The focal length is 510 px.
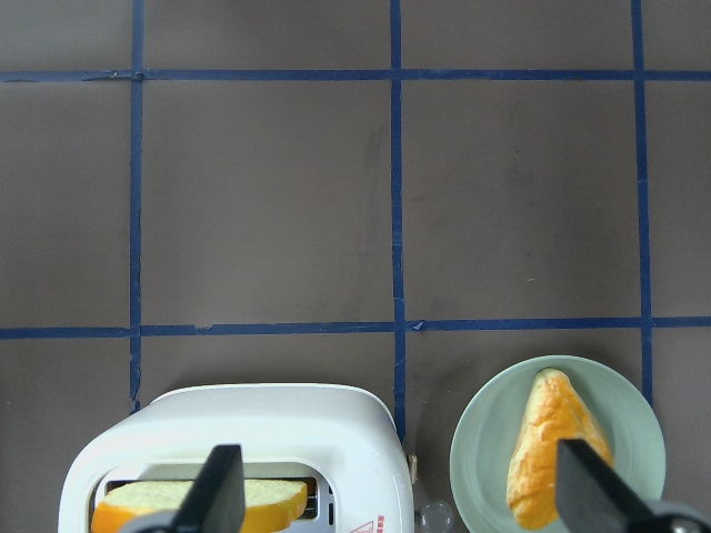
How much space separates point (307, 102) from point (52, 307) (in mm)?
304

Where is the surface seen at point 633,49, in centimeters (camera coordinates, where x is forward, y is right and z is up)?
(49.7, 26.4, 20.8)

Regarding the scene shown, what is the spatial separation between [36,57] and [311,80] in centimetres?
25.8

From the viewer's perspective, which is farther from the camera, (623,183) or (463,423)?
(623,183)

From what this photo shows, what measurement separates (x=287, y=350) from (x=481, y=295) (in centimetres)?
19.1

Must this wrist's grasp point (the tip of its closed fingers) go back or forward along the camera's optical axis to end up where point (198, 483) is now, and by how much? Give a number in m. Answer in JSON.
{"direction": "back", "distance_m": 0.039}

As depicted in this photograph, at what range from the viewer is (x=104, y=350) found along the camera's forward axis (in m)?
0.477

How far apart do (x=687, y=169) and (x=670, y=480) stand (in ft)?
0.986

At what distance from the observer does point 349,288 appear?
48.4 centimetres

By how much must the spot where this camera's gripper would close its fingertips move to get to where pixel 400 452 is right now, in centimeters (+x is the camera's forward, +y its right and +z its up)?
(18.8, 1.5, -6.8)

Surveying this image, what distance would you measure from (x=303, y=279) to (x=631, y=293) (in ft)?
1.030

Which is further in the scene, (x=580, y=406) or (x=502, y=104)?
(x=502, y=104)

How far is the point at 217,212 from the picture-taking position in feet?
1.577

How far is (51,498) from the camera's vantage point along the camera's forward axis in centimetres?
47.5

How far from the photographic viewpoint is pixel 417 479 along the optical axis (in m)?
0.482

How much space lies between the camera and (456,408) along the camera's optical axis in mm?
485

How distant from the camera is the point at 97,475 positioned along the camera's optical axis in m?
0.315

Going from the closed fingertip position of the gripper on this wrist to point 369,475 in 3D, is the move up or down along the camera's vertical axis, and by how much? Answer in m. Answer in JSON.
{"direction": "down", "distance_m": 0.073}

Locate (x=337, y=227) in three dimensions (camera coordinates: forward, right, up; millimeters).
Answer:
(484, -23, 34)

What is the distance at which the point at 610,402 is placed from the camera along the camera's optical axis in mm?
478

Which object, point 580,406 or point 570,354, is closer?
point 580,406

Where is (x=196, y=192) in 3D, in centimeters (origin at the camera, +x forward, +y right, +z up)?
(48.0, -15.5, 6.6)

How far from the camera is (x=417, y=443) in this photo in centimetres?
48.3

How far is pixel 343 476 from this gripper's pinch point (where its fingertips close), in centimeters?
17.6

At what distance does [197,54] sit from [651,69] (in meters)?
0.437
